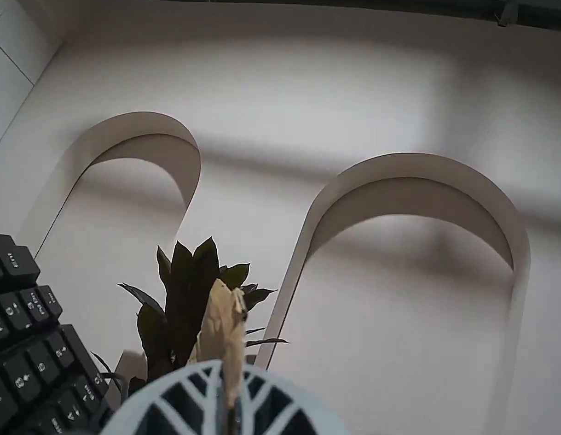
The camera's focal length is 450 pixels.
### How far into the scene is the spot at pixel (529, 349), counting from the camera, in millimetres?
Approx. 1402 mm.

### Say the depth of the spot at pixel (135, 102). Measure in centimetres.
Approx. 219.3 cm.

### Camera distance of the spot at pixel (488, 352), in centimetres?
Approx. 159.6 cm.

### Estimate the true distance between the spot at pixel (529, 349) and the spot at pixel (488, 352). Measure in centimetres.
Approx. 21.0 cm.

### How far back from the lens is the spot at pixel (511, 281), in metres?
Approx. 1.701 m.

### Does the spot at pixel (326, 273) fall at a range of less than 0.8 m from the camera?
No.

